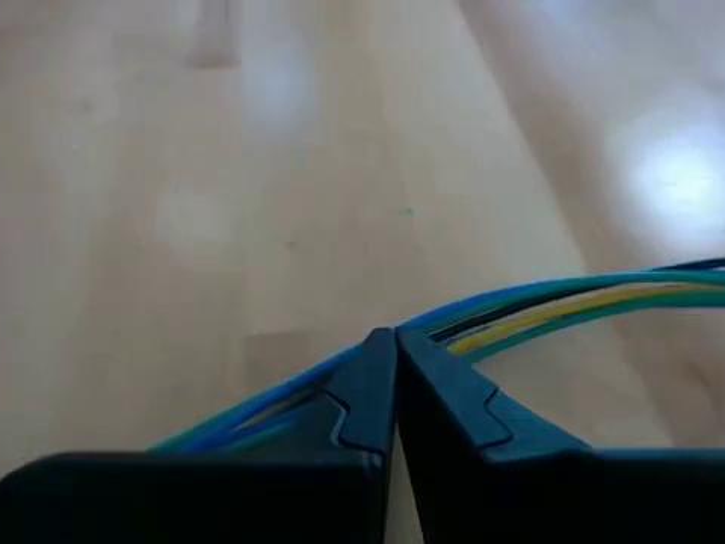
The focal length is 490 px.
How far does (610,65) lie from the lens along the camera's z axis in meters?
0.189

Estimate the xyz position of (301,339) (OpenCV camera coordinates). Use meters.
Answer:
(-0.015, 0.016, 0.118)

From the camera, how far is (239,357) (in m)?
0.114

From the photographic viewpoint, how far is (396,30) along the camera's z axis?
0.622 ft

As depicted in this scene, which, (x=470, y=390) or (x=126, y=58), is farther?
(x=126, y=58)

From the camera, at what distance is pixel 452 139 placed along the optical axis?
159mm

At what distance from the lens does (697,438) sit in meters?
0.111

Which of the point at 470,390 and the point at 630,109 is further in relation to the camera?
the point at 630,109

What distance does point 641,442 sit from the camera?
10.9 cm

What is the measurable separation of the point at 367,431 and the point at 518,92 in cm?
15.2

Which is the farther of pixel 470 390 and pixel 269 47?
pixel 269 47

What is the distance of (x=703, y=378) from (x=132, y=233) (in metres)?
0.150

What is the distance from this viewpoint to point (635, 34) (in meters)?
0.203

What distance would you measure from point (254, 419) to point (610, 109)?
160 mm

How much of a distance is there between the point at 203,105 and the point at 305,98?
0.109 ft

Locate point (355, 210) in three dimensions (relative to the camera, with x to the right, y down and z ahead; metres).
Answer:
(-0.002, -0.017, 0.140)

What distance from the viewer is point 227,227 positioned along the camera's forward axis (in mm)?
133

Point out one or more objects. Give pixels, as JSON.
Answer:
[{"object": "cables", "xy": [589, 302]}]
